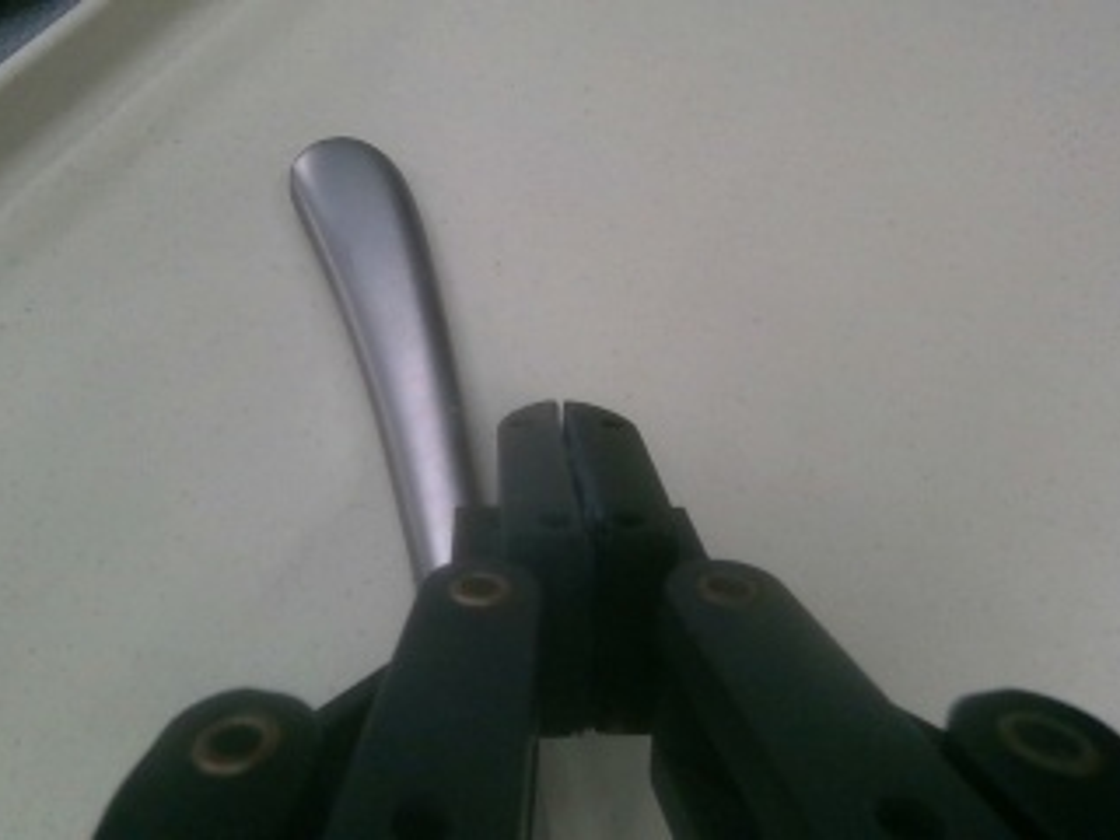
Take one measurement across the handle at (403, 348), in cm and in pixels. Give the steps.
Physical size ≈ 1.3 cm
Edge pixels: (359, 363), (445, 335)
Size in the image = √((445 − 359)² + (363 − 335)²) = 90 px
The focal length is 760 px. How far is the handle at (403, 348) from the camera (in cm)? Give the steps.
Depth = focal length × physical size ÷ size in the image = 760 × 1.3 ÷ 90 = 11.0 cm
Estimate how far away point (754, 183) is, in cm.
13.4
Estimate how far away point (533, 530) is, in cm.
7.2
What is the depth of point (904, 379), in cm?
12.2
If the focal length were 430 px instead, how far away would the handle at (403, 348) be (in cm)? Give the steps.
Depth = focal length × physical size ÷ size in the image = 430 × 1.3 ÷ 90 = 6.2 cm
